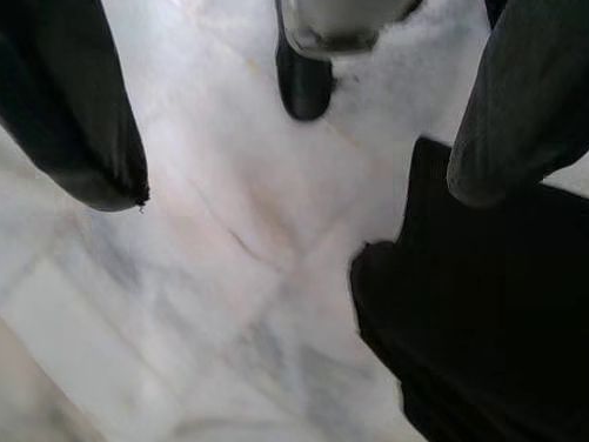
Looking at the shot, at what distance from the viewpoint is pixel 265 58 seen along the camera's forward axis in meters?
0.624

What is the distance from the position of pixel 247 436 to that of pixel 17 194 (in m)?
0.466

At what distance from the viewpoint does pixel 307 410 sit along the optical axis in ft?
2.205

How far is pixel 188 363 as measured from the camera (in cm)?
65.8

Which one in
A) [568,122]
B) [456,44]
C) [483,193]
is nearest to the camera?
[568,122]

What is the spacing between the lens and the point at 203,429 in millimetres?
668

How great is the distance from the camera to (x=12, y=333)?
0.644 metres

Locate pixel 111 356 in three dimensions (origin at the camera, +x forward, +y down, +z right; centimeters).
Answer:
(65.3, 19.1, -25.9)

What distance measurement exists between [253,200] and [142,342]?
0.253 m

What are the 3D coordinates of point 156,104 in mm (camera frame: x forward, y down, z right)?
(623, -154, -181)

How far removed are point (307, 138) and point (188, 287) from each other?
0.851 ft

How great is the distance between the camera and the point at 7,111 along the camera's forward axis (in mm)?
63

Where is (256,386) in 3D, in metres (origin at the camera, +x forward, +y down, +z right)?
(0.665, 0.235, -0.054)

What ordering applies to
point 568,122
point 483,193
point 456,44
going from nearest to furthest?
point 568,122 → point 483,193 → point 456,44

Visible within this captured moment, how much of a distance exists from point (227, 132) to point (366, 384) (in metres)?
0.402

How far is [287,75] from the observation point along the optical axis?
59.7 cm

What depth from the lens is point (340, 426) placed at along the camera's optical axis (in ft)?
2.217

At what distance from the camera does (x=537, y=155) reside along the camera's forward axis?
0.260 feet

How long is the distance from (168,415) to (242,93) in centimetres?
46.2

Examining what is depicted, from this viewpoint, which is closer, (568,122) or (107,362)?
(568,122)

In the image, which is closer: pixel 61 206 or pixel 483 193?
pixel 483 193

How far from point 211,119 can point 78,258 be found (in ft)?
0.862

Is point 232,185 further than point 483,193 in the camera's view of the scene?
Yes
